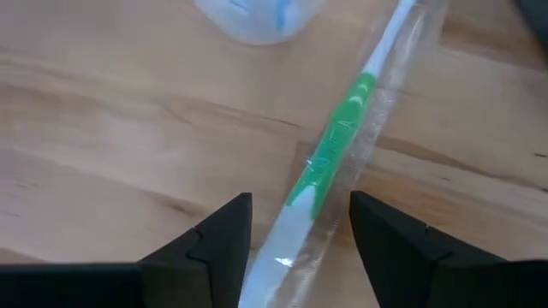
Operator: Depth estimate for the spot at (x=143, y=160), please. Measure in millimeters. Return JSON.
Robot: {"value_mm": 121}
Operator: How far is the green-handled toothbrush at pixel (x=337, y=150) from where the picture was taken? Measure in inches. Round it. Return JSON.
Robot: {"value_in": 4}
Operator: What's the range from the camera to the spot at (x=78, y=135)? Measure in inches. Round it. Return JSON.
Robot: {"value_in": 5}
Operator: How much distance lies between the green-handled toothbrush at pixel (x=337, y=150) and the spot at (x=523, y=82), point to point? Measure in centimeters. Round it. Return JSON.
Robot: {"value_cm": 8}
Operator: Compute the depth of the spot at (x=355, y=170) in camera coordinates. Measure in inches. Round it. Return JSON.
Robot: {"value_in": 5}
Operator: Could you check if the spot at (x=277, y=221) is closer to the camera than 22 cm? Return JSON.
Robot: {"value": true}
